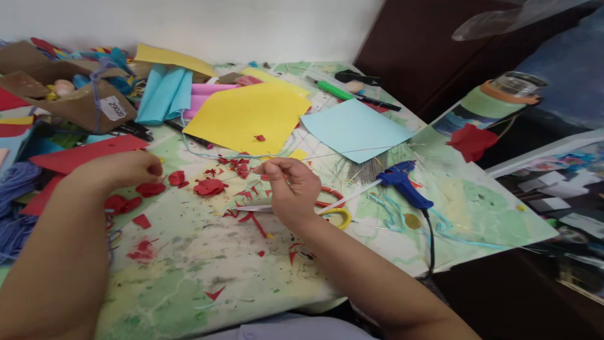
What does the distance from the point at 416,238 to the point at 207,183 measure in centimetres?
37.9

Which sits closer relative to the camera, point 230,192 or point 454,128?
point 230,192

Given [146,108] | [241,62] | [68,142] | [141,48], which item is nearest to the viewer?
[68,142]

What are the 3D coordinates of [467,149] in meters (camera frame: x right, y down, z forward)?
(0.120, -0.021, 0.170)

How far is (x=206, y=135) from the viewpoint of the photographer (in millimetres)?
403

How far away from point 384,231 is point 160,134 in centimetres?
51.5

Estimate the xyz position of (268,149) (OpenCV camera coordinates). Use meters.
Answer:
(-0.076, -0.062, 0.435)

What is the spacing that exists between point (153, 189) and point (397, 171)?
46.4 centimetres

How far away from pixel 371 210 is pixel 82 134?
61.4 centimetres

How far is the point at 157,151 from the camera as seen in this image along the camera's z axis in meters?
0.379

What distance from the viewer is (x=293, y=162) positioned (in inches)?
9.13

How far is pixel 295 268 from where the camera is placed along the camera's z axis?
30.3 cm

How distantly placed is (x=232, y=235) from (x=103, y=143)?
34.9 cm

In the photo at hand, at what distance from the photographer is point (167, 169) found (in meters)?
0.354

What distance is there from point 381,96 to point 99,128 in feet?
2.465

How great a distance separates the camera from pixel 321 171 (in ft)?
1.408

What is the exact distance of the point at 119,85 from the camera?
0.391 m

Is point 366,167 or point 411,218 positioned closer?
point 411,218

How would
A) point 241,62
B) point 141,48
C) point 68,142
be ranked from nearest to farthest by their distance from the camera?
point 68,142
point 141,48
point 241,62

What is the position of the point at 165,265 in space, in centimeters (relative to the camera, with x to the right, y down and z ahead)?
(-19.5, 18.1, 26.7)

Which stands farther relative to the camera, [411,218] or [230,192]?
[411,218]

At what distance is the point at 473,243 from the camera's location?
394 millimetres

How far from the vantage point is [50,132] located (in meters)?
0.338
